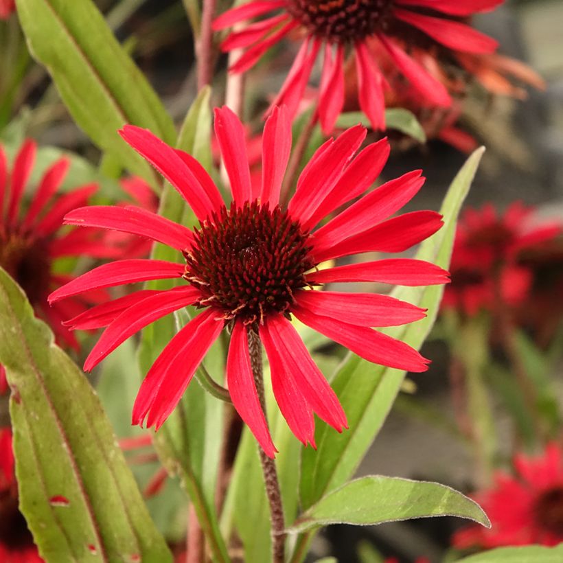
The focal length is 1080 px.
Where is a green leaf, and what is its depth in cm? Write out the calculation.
Pixel: (377, 380)
Edge pixels: (308, 506), (481, 149)
Size in pixels = √((481 - 308)² + (506 - 149)²) = 397 px
True size ≈ 11.5 cm
Distance = focal length × true size / size in pixels = 1080 × 11.5 / 397 = 31.3 cm
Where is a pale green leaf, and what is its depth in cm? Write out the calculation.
Pixel: (387, 503)
Edge pixels: (294, 522), (478, 504)
Size in pixels = √((478 - 294)² + (522 - 504)²) = 185 px
True size ≈ 4.4 cm
Distance = focal length × true size / size in pixels = 1080 × 4.4 / 185 = 25.7 cm
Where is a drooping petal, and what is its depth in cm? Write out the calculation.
Pixel: (384, 273)
Edge pixels: (306, 276), (447, 273)
Size in pixels = √((447 - 306)² + (276 - 273)²) = 141 px
True size ≈ 3.4 cm
Distance = focal length × true size / size in pixels = 1080 × 3.4 / 141 = 26.0 cm
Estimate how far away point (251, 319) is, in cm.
27.4
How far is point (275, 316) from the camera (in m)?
0.28
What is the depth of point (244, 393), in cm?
25.3
